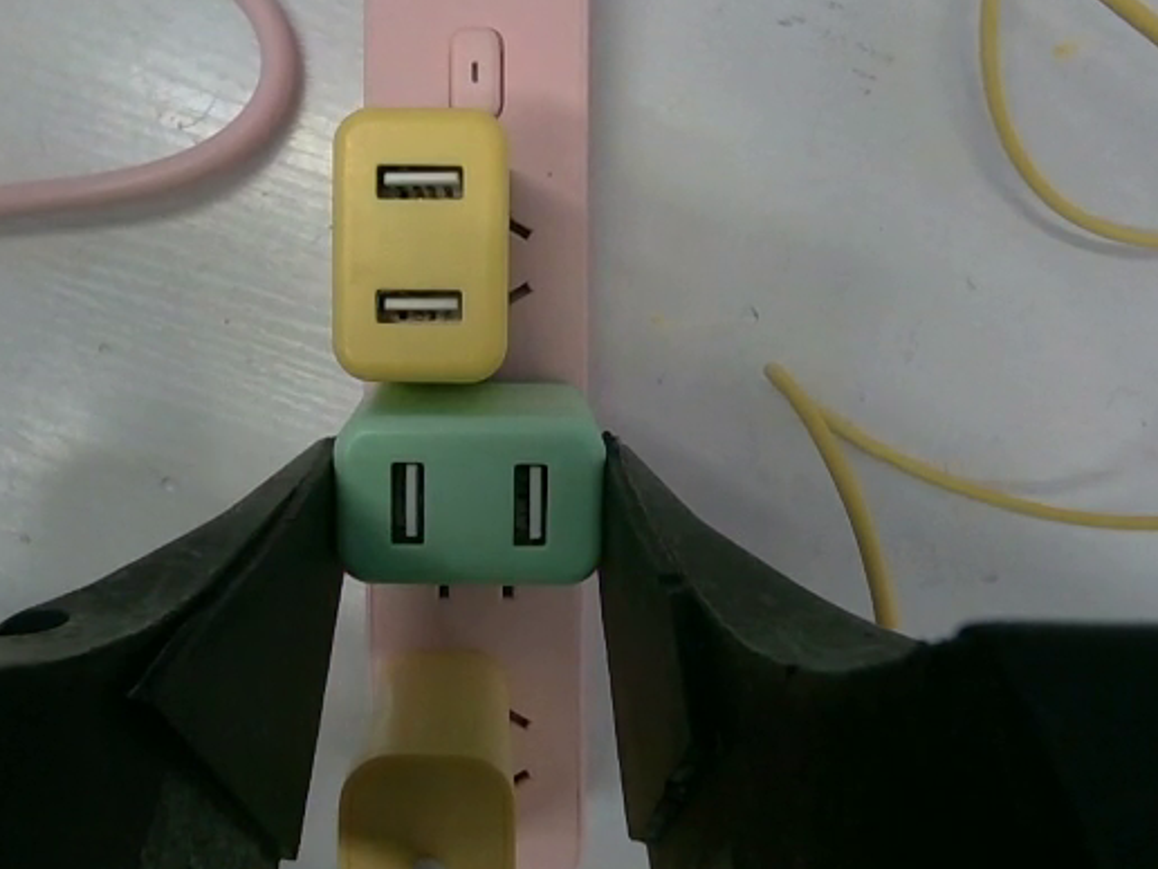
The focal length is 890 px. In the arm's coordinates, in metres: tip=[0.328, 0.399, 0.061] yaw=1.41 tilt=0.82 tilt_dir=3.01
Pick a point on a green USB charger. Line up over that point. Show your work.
Green USB charger: pixel (467, 483)
Spot straight below the gripper: (471, 464)
Gap right in the picture ≈ 0.001 m
Gap up in the picture ≈ 0.001 m
Picture right, in the arm's axes = (cos(yaw), sin(yaw)) = (cos(1.41), sin(1.41)) = (0.160, 0.987)
Picture up, in the arm's axes = (-sin(yaw), cos(yaw)) = (-0.987, 0.160)
Move = gap right × picture right + gap up × picture up = 0.001 × (0.160, 0.987) + 0.001 × (-0.987, 0.160) = (-0.001, 0.001) m
New position = tip + move = (0.328, 0.399) + (-0.001, 0.001) = (0.327, 0.400) m
Distance to move = √((-0.001)² + 0.001²) = 0.001 m
Lined up to begin with (within 0.02 m)? 0.001 < 0.02, so yes
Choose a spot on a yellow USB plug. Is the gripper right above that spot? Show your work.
Yellow USB plug: pixel (423, 174)
Spot straight below the gripper: (471, 464)
Gap right in the picture ≈ -0.005 m
Gap up in the picture ≈ 0.046 m
Picture right, in the arm's axes = (cos(yaw), sin(yaw)) = (cos(1.41), sin(1.41)) = (0.160, 0.987)
Picture up, in the arm's axes = (-sin(yaw), cos(yaw)) = (-0.987, 0.160)
Move = gap right × picture right + gap up × picture up = -0.005 × (0.160, 0.987) + 0.046 × (-0.987, 0.160) = (-0.046, 0.002) m
New position = tip + move = (0.328, 0.399) + (-0.046, 0.002) = (0.282, 0.401) m
Distance to move = √((-0.046)² + 0.002²) = 0.046 m
Lined up (within 0.02 m)? 0.046 ≥ 0.02, so no
